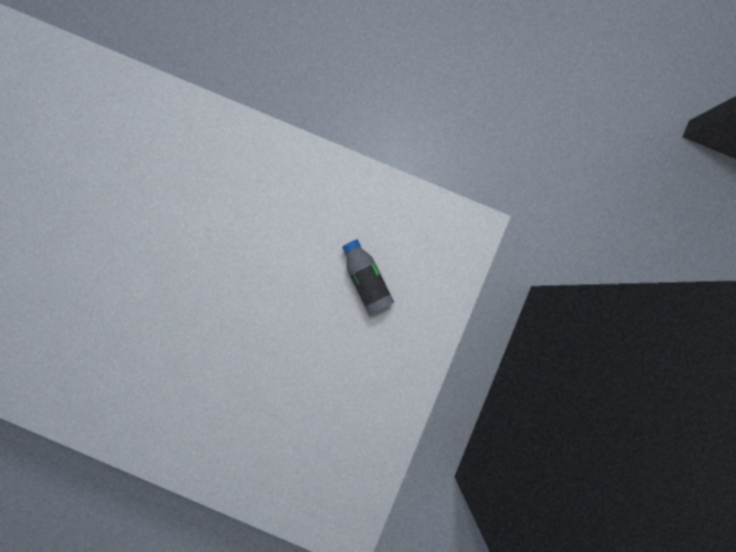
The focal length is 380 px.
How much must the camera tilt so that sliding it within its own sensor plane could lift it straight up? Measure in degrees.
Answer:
88
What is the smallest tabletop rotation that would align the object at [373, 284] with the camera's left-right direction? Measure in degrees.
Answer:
64
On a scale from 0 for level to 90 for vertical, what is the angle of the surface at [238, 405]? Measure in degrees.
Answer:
0
